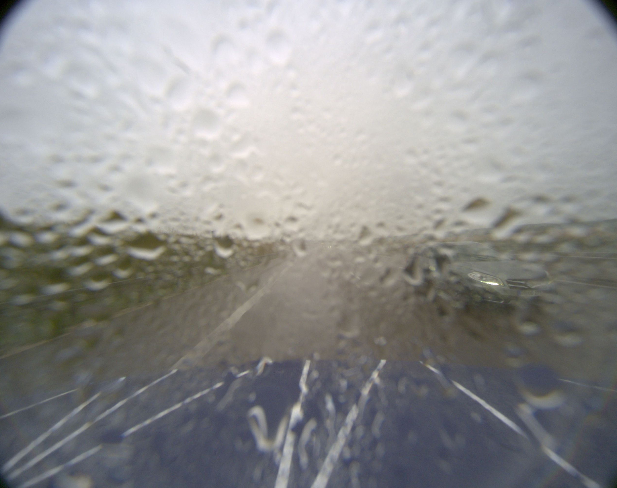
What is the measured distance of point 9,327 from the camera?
373cm

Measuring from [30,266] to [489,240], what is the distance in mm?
53842

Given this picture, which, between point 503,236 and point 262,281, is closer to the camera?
point 262,281

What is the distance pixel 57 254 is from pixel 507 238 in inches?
2037

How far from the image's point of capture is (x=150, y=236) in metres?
16.6

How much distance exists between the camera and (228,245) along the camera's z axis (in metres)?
28.5

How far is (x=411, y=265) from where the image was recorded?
8029 millimetres

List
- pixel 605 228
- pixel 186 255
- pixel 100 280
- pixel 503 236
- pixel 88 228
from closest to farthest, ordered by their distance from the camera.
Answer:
pixel 100 280 < pixel 88 228 < pixel 186 255 < pixel 605 228 < pixel 503 236

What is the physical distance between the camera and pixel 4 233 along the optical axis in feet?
28.4

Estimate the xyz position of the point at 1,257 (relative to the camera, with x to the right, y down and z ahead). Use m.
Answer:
(-10.17, 0.46, 7.38)

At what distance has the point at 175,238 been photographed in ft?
64.5

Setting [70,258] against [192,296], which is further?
[70,258]

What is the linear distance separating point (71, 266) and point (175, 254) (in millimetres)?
7464

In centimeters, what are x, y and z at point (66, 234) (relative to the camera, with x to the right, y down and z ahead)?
(-1195, -45, 1104)

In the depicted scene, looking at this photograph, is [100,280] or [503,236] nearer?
[100,280]

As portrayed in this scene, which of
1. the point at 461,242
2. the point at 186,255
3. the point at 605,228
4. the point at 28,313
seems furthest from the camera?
the point at 461,242

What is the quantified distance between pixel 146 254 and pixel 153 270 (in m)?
2.16

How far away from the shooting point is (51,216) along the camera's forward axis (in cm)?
1086

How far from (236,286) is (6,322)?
20.5ft

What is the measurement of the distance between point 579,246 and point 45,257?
41.7 m

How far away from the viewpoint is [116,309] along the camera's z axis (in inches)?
256

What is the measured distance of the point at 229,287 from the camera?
9.43 m

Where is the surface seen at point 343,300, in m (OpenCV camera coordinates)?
(0.16, 0.26, 1.00)
